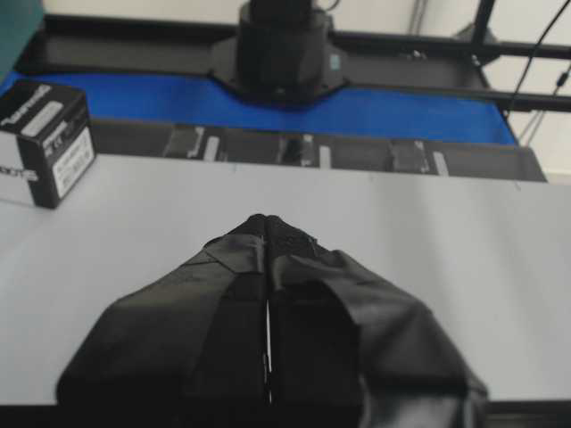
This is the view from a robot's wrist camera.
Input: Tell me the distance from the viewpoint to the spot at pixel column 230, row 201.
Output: Looking through the camera, the spot at pixel column 230, row 201 is about 36.9 centimetres away.
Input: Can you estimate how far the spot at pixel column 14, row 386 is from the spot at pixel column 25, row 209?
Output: Straight-line distance, the spot at pixel column 25, row 209 to the spot at pixel column 14, row 386: 12.8 centimetres.
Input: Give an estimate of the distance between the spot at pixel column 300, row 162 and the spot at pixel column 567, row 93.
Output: Going straight from the spot at pixel column 300, row 162 to the spot at pixel column 567, row 93 covers 62.6 centimetres.
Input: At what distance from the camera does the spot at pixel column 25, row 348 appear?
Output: The distance between the lens and the spot at pixel column 25, row 348 is 28.1 centimetres.
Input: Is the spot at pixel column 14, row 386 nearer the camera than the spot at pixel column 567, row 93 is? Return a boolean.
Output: true
